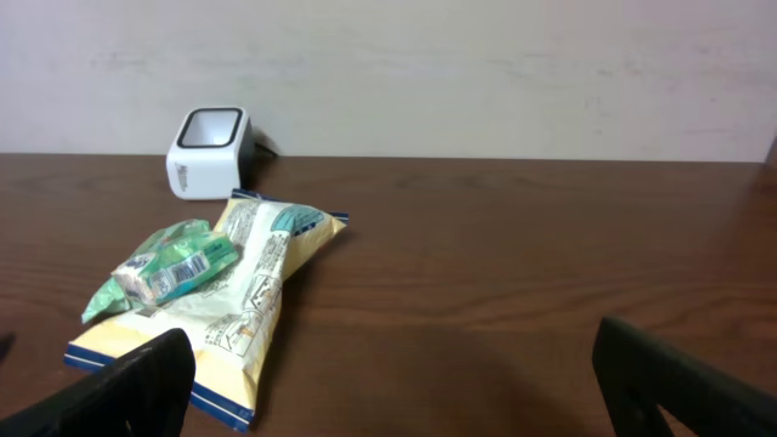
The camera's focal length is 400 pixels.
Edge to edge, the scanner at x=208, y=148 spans 9.8 cm.
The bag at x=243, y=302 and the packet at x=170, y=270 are 6.3 cm apart.
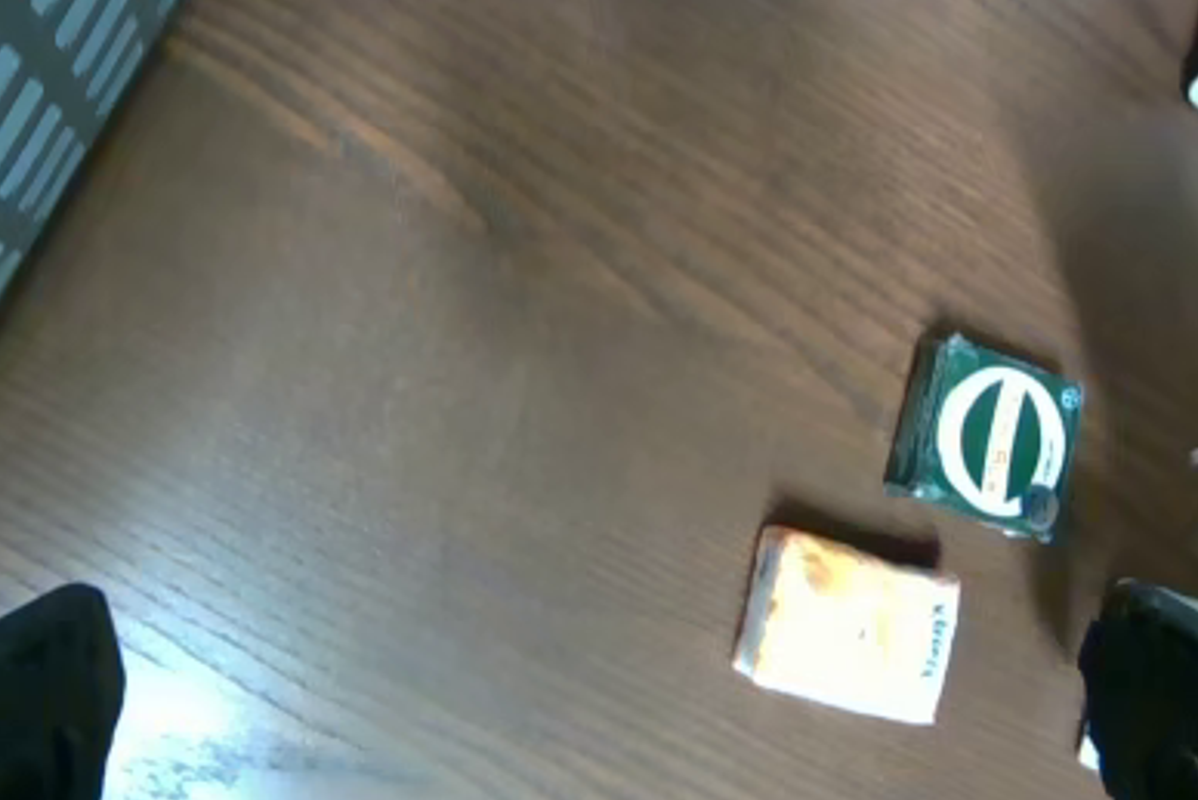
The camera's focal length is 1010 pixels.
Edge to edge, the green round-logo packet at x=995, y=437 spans 6.7 cm.
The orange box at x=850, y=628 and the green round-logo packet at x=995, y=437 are 9.4 cm apart.
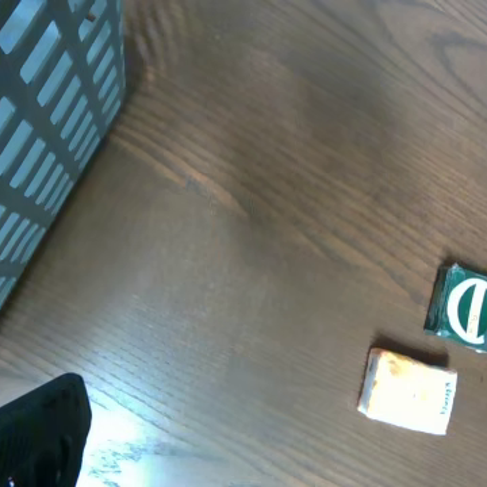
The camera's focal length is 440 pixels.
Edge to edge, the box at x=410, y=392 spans 7.3 cm.
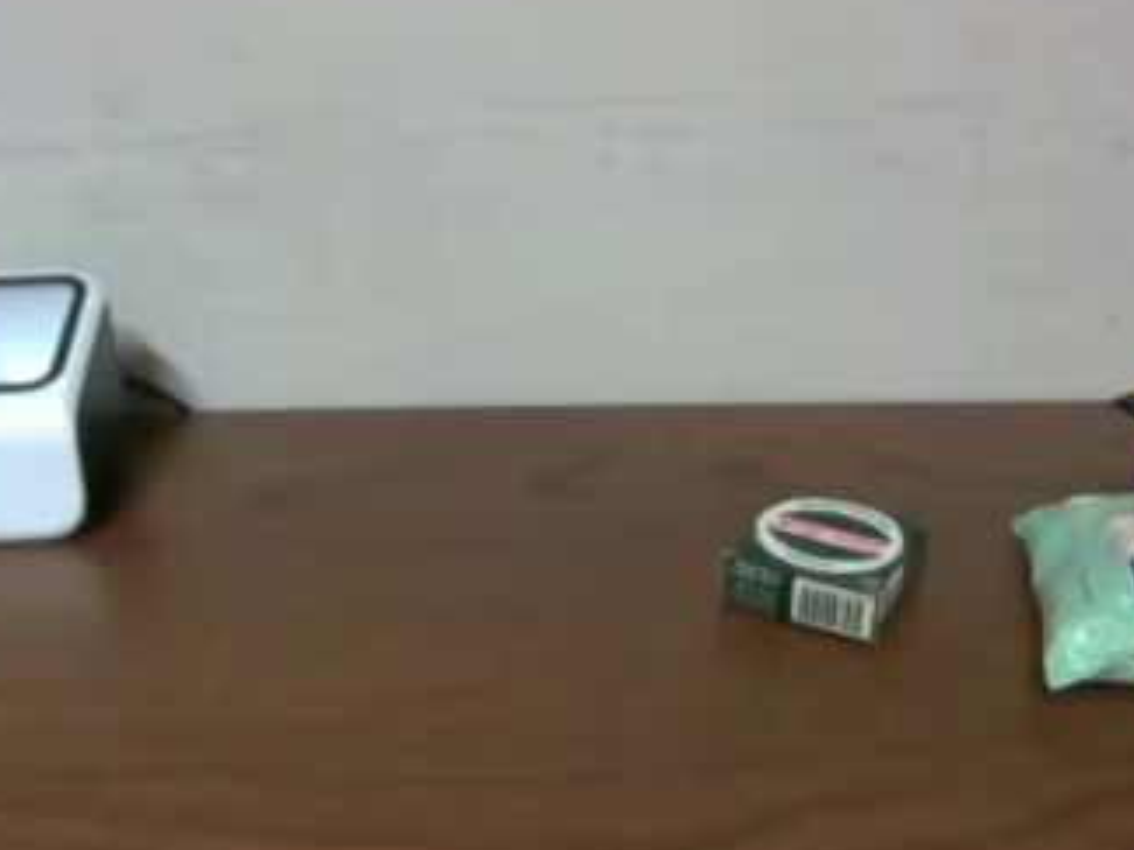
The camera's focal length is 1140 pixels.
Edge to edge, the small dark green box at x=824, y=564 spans 6.4 cm.
